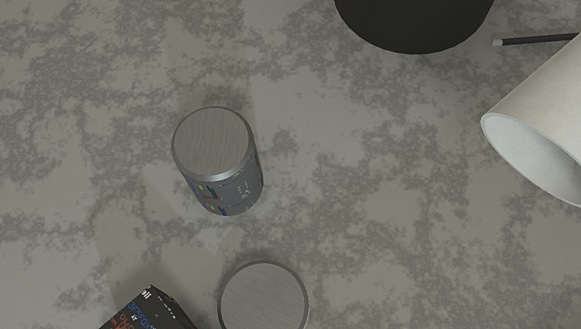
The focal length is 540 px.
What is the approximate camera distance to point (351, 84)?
0.622 meters

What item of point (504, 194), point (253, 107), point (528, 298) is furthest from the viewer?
point (253, 107)

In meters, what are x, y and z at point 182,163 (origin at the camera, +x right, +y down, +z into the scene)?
(-0.094, -0.001, 0.473)

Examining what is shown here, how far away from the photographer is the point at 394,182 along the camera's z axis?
22.62 inches

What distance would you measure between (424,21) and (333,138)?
15.6cm

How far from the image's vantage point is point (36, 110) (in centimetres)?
62.6

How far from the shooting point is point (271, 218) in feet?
1.854

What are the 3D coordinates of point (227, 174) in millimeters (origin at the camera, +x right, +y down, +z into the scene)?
(-54, 9, 469)

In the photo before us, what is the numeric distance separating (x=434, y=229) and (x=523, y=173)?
22.2cm

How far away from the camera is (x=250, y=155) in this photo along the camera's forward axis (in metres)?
0.478

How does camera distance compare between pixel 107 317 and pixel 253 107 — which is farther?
pixel 253 107

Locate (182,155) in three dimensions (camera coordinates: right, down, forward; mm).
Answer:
(-95, -8, 476)

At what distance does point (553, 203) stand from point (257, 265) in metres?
0.310

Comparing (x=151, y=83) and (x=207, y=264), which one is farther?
(x=151, y=83)

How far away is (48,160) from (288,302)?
313mm

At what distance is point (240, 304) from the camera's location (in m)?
0.499

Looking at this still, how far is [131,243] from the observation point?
1.842 feet

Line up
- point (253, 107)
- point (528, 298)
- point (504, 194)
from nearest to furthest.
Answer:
point (528, 298), point (504, 194), point (253, 107)

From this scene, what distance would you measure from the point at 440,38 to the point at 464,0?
6.4cm

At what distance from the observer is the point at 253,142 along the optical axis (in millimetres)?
485

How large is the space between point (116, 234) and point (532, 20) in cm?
53.3

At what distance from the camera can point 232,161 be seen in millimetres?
472
